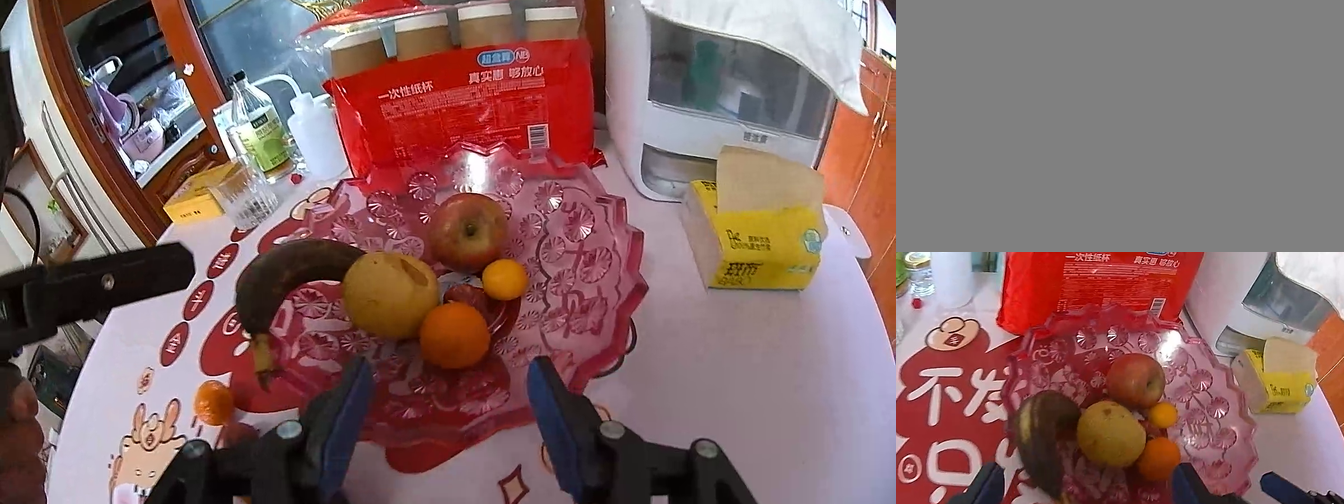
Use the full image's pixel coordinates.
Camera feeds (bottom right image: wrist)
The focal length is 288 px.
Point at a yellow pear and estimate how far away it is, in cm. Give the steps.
Pixel: (1109, 434)
Edges: (1081, 416), (1140, 455)
Size in pixels = sqrt((1140 - 1081)^2 + (455 - 416)^2) = 71 px
Physical size: about 6.3 cm
Distance from the camera = focal length * physical size / size in pixels = 288 * 6.3 / 71 = 25.6 cm
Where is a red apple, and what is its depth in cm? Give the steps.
Pixel: (1136, 379)
Edges: (1110, 366), (1161, 395)
Size in pixels = sqrt((1161 - 1110)^2 + (395 - 366)^2) = 59 px
Physical size: about 6.7 cm
Distance from the camera = focal length * physical size / size in pixels = 288 * 6.7 / 59 = 32.7 cm
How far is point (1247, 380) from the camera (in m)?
0.40
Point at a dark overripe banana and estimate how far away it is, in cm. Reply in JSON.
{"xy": [1041, 442], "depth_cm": 19.2}
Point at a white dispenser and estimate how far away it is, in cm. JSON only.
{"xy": [1264, 263], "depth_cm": 29.1}
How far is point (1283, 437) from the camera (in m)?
0.38
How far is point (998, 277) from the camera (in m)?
0.44
